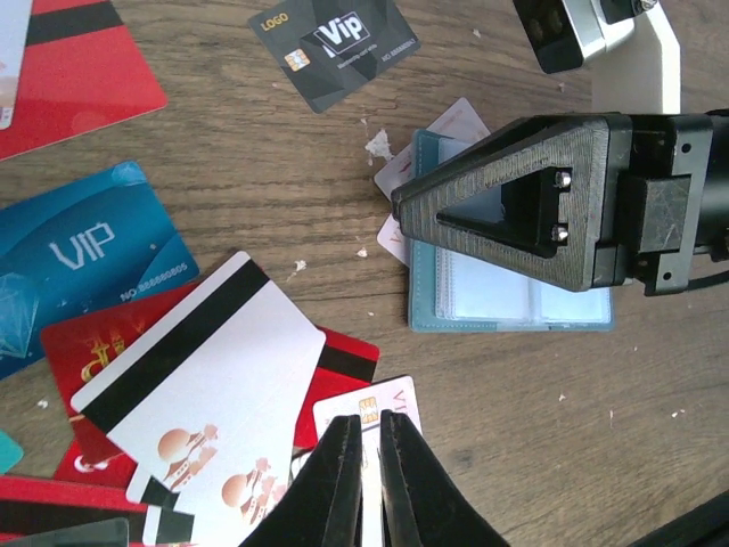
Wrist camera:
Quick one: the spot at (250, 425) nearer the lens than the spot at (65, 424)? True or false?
False
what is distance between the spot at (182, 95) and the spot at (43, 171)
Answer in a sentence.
The direct distance between the spot at (182, 95) and the spot at (43, 171) works out to 0.06 meters.
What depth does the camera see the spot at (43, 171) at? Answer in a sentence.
From the viewpoint of this photo, the spot at (43, 171) is 0.17 meters away.
